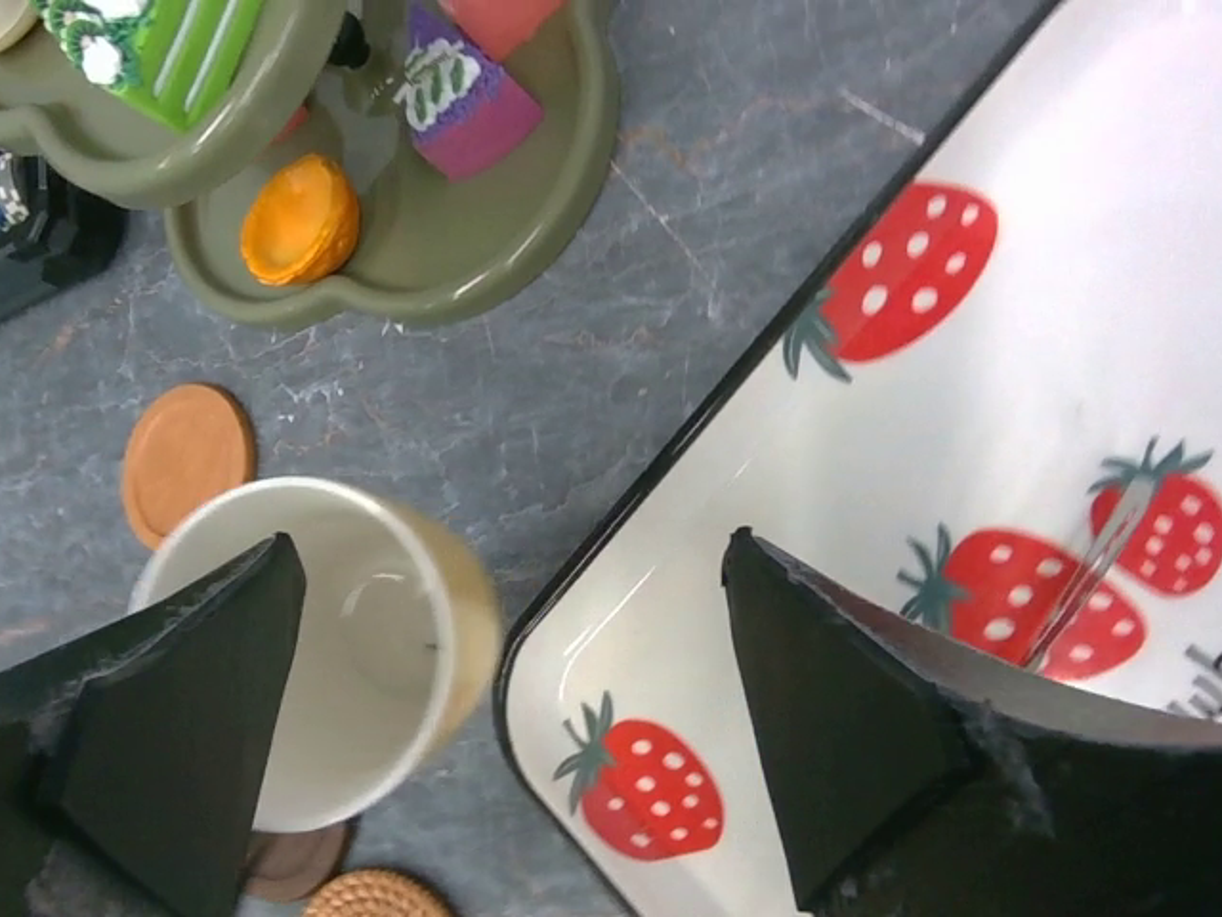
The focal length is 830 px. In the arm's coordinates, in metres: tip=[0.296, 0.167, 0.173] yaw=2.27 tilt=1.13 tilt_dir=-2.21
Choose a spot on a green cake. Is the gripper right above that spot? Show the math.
Green cake: at (157, 48)
Where the gripper would land: (719, 585)
Error right in the image ≈ -0.113 m
Error up in the image ≈ 0.146 m
Image right, in the arm's axes = (cos(yaw), sin(yaw)) = (cos(2.27), sin(2.27)) = (-0.644, 0.765)
Image up, in the arm's axes = (-sin(yaw), cos(yaw)) = (-0.765, -0.644)
Move = error right × image right + error up × image up = -0.113 × (-0.644, 0.765) + 0.146 × (-0.765, -0.644) = (-0.039, -0.180) m
Target = tip + move = (0.296, 0.167) + (-0.039, -0.180) = (0.257, -0.013) m
Length of the move = √((-0.039)² + (-0.180)²) = 0.184 m
Lined up (within 0.02 m)? 0.184 ≥ 0.02, so no
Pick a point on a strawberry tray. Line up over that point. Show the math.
Strawberry tray: at (1022, 371)
Where the gripper would land: (719, 585)
Error right in the image ≈ 0.100 m
Error up in the image ≈ 0.064 m
Image right, in the arm's axes = (cos(yaw), sin(yaw)) = (cos(2.27), sin(2.27)) = (-0.644, 0.765)
Image up, in the arm's axes = (-sin(yaw), cos(yaw)) = (-0.765, -0.644)
Move = error right × image right + error up × image up = 0.100 × (-0.644, 0.765) + 0.064 × (-0.765, -0.644) = (-0.113, 0.035) m
Target = tip + move = (0.296, 0.167) + (-0.113, 0.035) = (0.183, 0.202) m
Length of the move = √((-0.113)² + 0.035²) = 0.118 m
Lined up before moving (within 0.02 m)? 0.118 ≥ 0.02, so no
